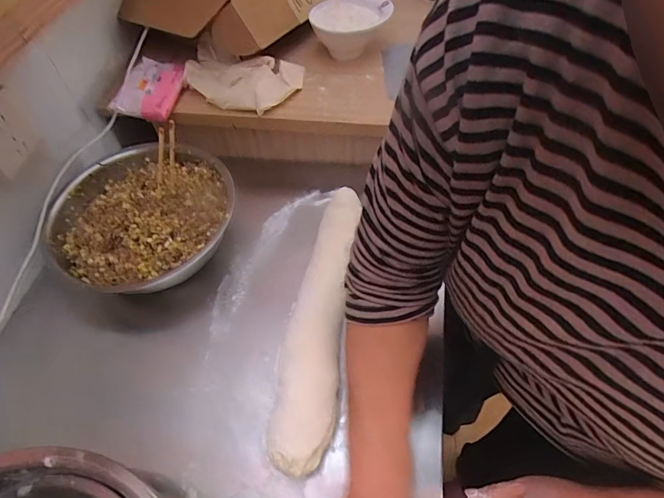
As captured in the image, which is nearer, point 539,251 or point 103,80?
point 539,251

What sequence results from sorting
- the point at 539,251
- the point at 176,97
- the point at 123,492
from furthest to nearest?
the point at 176,97 → the point at 123,492 → the point at 539,251

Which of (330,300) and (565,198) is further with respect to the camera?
(330,300)

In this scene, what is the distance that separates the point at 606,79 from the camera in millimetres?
189

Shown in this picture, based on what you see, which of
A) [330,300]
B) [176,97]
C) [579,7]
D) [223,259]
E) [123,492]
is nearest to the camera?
[579,7]

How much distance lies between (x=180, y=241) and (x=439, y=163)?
378mm

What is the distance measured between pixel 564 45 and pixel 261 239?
0.478m

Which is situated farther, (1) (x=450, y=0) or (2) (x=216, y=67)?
(2) (x=216, y=67)

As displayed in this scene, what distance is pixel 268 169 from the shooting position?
74.1cm

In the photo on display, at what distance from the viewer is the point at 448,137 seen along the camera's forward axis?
0.823 ft

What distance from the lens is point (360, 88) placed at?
0.709 m

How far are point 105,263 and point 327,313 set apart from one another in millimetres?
294

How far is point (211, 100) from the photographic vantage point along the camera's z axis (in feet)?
2.140

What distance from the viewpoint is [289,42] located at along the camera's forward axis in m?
0.716

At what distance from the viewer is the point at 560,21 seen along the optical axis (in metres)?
0.194

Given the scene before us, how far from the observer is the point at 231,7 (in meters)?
0.671

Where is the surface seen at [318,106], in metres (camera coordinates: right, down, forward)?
(-0.023, -0.231, 0.665)

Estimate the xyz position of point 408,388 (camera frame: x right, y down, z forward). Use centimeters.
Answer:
(7.4, 13.6, 38.9)

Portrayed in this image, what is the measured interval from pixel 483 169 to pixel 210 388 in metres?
0.408

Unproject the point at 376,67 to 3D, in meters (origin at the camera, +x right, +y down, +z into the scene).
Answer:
(0.078, -0.321, 0.731)

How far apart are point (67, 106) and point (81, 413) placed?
46.3 cm

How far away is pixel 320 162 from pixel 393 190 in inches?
16.66

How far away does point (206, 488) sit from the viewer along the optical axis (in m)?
0.425
